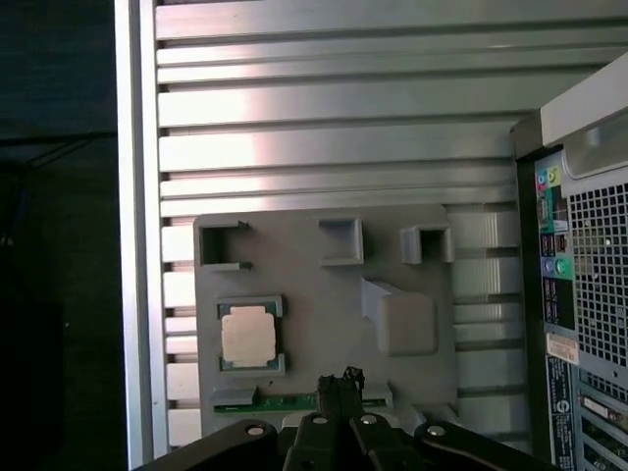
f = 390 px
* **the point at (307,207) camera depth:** 33.9 cm.
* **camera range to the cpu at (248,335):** 31.5 cm.
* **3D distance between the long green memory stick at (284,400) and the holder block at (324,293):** 9.3 cm.
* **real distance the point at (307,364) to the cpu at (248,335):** 5.7 cm.
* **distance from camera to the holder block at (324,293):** 33.0 cm.
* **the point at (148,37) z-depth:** 34.5 cm.
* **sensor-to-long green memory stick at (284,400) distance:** 31.8 cm.
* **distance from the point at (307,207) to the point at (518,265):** 18.9 cm.
